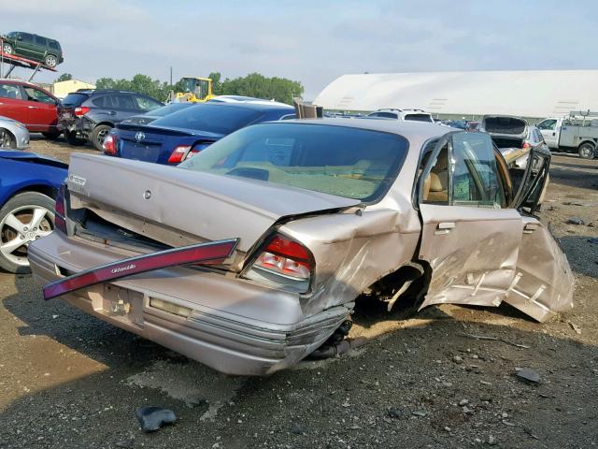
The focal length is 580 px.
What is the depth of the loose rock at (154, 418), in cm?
281.8
